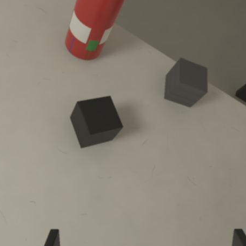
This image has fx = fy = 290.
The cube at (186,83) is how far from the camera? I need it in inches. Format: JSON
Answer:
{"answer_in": 16.0}
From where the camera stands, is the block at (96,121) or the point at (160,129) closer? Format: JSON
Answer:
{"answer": "block at (96,121)"}
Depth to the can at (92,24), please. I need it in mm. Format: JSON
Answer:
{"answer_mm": 355}
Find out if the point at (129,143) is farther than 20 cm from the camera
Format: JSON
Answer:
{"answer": true}
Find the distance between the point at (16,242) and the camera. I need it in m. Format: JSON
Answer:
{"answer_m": 0.291}
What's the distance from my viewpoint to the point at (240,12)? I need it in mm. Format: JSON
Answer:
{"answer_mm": 2314}
